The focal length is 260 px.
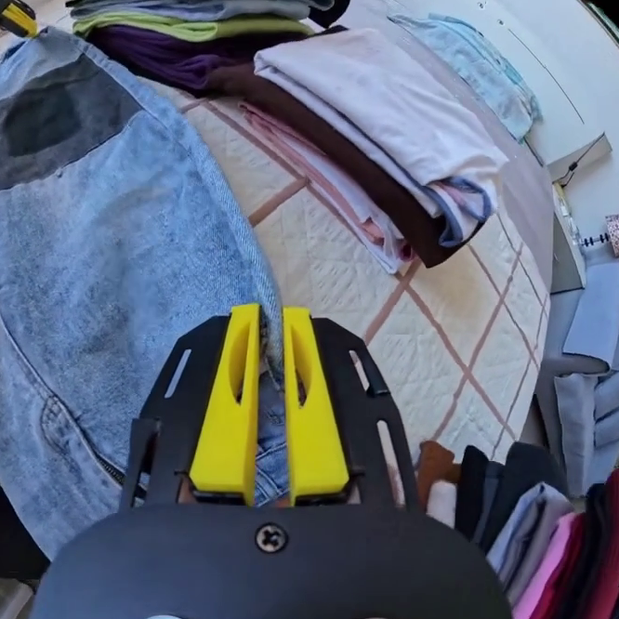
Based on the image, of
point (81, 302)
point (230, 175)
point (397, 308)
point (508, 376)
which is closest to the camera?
point (81, 302)

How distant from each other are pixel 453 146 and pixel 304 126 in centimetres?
17.5

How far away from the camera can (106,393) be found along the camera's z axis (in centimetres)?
19.2

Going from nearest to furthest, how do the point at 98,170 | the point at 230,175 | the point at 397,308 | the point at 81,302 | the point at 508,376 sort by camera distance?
the point at 81,302 < the point at 98,170 < the point at 230,175 < the point at 397,308 < the point at 508,376

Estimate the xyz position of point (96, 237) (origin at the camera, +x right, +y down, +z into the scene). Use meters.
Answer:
(-0.216, -0.083, 0.209)

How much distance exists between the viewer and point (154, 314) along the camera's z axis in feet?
0.748

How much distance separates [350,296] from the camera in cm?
35.1

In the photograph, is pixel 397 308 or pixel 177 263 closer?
pixel 177 263

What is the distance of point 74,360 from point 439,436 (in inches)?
20.15

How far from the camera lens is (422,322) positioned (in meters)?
0.396

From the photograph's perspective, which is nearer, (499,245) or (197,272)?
(197,272)

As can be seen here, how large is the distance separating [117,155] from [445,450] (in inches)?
22.99

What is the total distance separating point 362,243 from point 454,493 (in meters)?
0.352

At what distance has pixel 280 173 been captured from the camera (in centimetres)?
34.6

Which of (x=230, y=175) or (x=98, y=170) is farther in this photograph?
(x=230, y=175)

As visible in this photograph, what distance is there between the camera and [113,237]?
0.218m

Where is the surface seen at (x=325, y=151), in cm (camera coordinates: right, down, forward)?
(2.4, -18.7, 28.4)

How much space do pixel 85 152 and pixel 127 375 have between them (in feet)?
0.971

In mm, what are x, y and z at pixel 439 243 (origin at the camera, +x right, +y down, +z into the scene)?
(152, -80, 286)

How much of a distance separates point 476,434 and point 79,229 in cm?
68.6

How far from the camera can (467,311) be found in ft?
1.477

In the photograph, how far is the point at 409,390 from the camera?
0.364 meters

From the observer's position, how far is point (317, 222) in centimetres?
35.3
